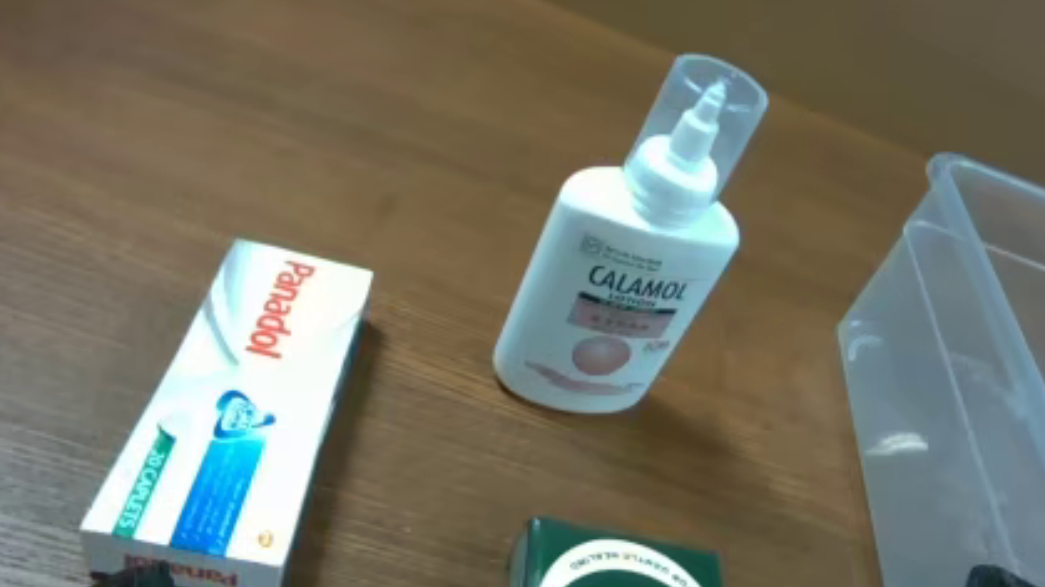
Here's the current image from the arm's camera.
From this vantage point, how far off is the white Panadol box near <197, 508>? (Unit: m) 0.213 m
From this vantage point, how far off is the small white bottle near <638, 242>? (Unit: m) 0.251 m
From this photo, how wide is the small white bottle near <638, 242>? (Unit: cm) 6.0 cm
